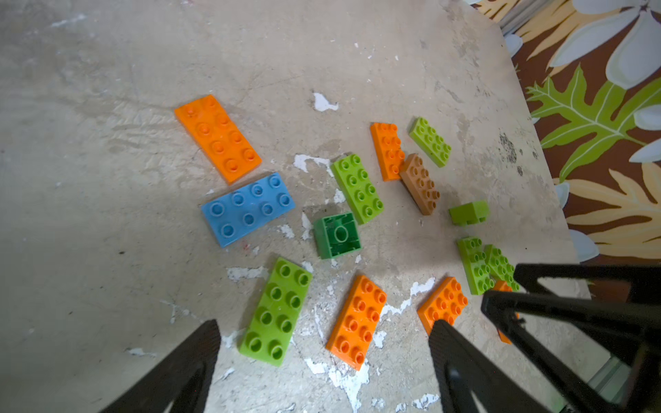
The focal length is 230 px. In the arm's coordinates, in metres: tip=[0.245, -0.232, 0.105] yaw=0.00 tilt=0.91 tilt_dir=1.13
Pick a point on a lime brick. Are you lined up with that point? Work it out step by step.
Lime brick: at (275, 310)
Spot straight below the gripper: (272, 314)
Offset right in the image ≈ 0.002 m
Offset up in the image ≈ 0.002 m
Image right, in the arm's axes = (cos(yaw), sin(yaw)) = (cos(0.00), sin(0.00)) = (1.000, 0.000)
Image up, in the arm's axes = (-sin(yaw), cos(yaw)) = (0.000, 1.000)
Move = offset right × image right + offset up × image up = 0.002 × (1.000, 0.000) + 0.002 × (0.000, 1.000) = (0.002, 0.002) m
Goal = tip + move = (0.245, -0.232) + (0.002, 0.002) = (0.247, -0.230) m
Distance to move = √(0.002² + 0.002²) = 0.003 m
Lined up (within 0.02 m)? 0.003 < 0.02, so yes
